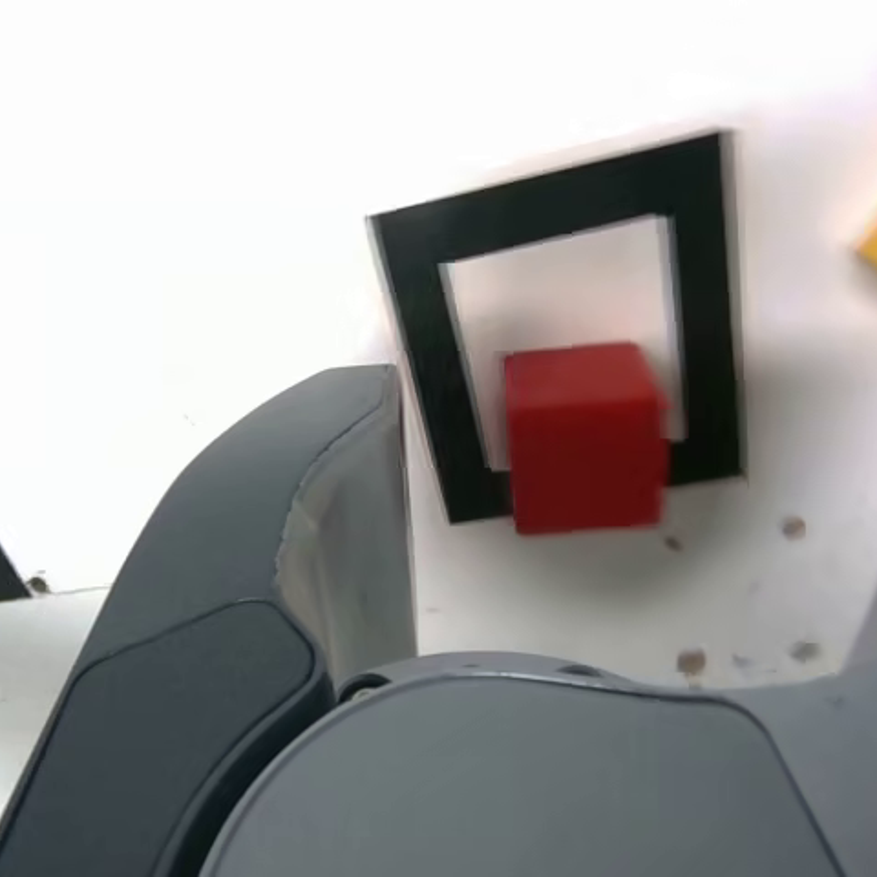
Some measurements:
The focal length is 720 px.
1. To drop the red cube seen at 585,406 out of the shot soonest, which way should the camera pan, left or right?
left
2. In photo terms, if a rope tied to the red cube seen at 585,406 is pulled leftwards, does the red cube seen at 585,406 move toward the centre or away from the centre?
toward the centre
